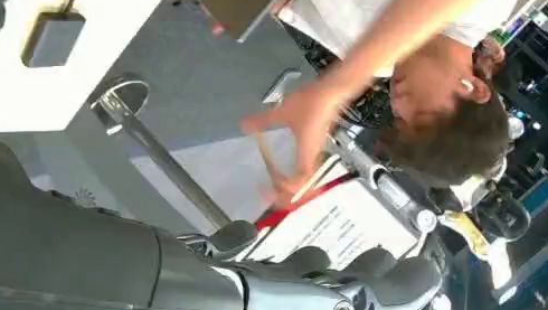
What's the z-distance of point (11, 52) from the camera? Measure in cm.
Maybe 54 cm.
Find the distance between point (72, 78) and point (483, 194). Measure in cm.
Straight line: 181 cm.
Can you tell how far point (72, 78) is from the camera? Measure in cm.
Point (72, 78) sits about 65 cm away.
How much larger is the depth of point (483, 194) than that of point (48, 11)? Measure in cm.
Approximately 148 cm.
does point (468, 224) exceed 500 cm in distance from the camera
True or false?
False.
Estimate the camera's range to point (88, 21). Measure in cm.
It's 59 cm away.
